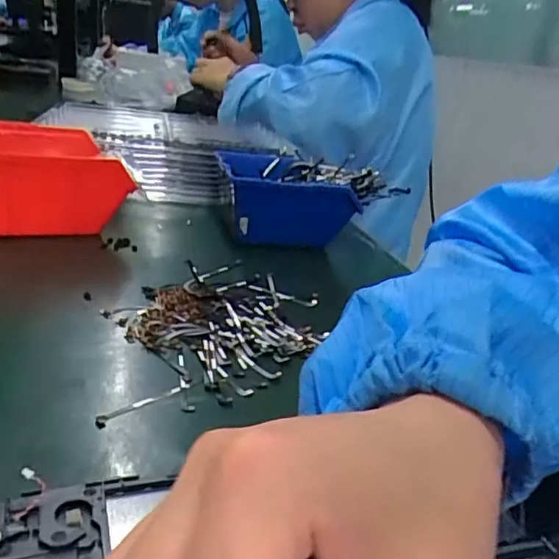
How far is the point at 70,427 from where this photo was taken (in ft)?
0.818

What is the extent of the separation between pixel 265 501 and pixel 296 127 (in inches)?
26.38

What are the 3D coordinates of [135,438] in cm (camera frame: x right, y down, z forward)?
(-6.3, 6.9, 24.9)

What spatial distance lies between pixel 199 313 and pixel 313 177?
25.3cm

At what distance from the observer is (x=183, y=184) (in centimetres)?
57.5

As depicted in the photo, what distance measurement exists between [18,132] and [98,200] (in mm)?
123

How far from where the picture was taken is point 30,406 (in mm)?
261

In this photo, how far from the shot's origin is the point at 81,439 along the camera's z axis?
0.245 meters

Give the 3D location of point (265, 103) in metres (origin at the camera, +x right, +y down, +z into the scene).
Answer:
(-0.018, -0.236, 0.764)

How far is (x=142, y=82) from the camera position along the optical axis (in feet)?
3.563

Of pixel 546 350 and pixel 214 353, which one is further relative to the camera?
pixel 214 353

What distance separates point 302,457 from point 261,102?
0.713 m

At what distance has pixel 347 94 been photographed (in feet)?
2.535

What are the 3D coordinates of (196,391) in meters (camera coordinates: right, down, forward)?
(-0.042, 0.056, 0.288)

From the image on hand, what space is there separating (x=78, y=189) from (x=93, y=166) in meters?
0.022

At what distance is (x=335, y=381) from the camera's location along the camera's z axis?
212 mm

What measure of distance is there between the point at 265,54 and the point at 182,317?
1.302m

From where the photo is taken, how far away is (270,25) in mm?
1441

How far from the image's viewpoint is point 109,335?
32.8 centimetres

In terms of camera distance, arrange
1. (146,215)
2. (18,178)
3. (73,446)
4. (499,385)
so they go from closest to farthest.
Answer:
1. (499,385)
2. (73,446)
3. (18,178)
4. (146,215)

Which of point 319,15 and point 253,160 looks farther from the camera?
point 319,15

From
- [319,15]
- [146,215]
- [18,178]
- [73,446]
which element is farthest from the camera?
[319,15]

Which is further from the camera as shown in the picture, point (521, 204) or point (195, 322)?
point (195, 322)
